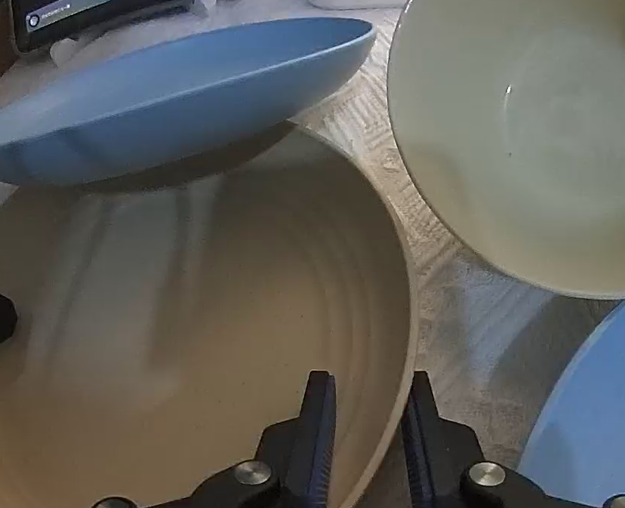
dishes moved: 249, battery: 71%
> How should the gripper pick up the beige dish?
Close the jaws gently on either side of its rim and lift slowly, watching for the blue dish above its far edge.
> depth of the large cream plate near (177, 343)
Approximately 15.6 cm.
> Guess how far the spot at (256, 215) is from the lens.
I'd say 18.0 cm.
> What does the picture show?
A black gripper reaches over the rim of a large beige dish, with blue dishes and a pale cream-green bowl around it on a light patterned surface.
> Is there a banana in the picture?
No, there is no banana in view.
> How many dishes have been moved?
249 dishes
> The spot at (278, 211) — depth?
Estimated at 17.7 cm.
